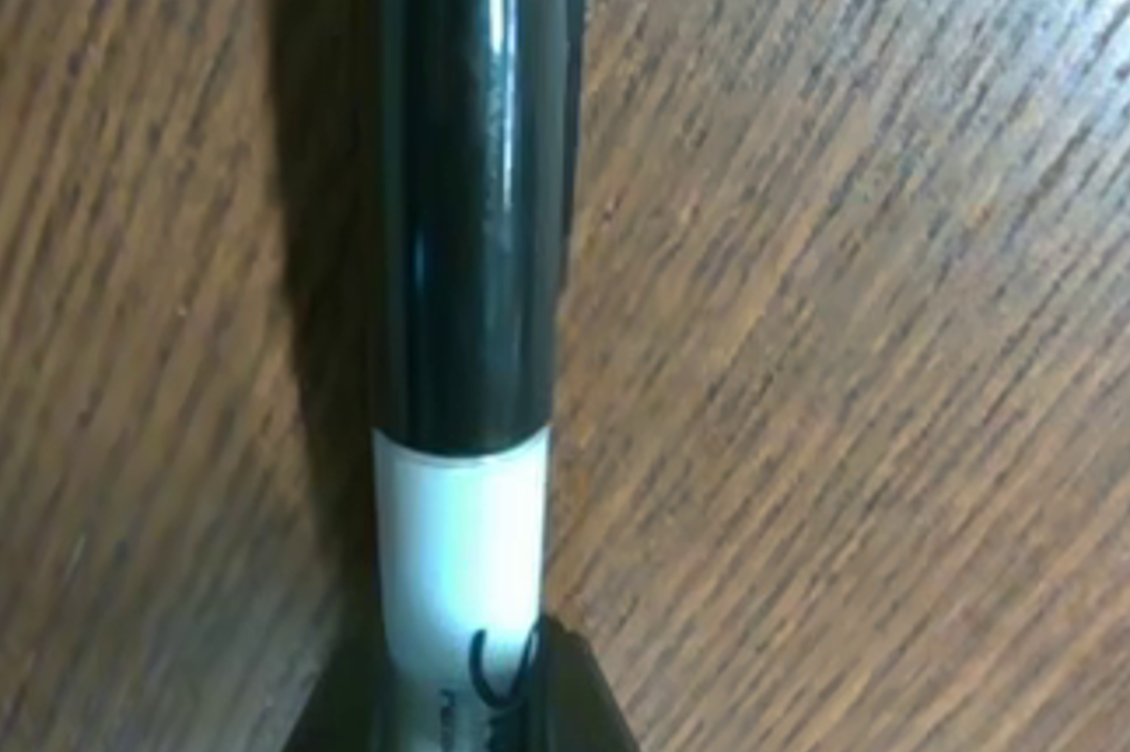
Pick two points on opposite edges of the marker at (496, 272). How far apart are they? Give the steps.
Real size ≈ 1.2 cm
Edge pixels: (385, 271), (559, 274)
Apparent size = √((559 − 385)² + (274 − 271)²) = 174 px
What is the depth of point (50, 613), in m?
0.095
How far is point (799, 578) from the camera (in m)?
0.093
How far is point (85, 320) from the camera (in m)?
0.085
